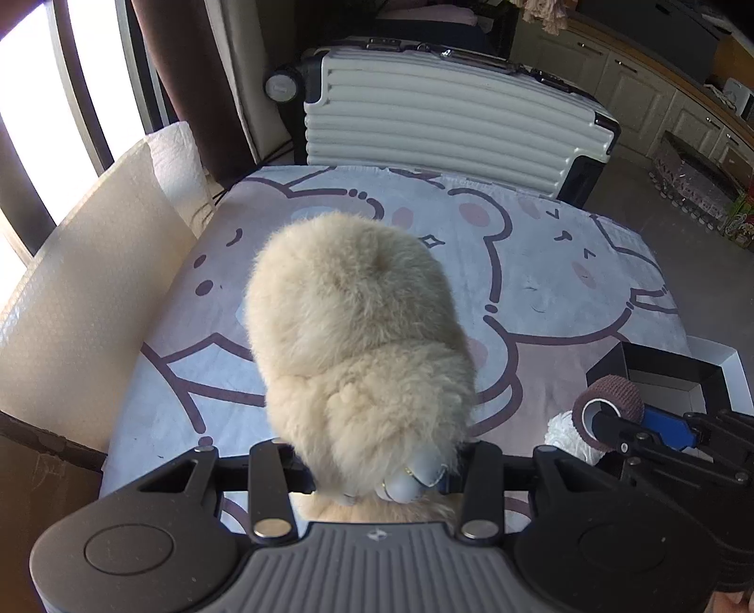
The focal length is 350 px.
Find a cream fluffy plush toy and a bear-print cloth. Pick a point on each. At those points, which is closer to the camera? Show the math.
Cream fluffy plush toy: pixel (357, 337), depth ≈ 10.0 cm
Bear-print cloth: pixel (551, 282), depth ≈ 40.5 cm
Comparison: 10.0 < 40.5
Answer: cream fluffy plush toy
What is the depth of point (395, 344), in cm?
10.1
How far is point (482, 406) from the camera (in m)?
0.317
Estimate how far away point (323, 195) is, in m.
0.463
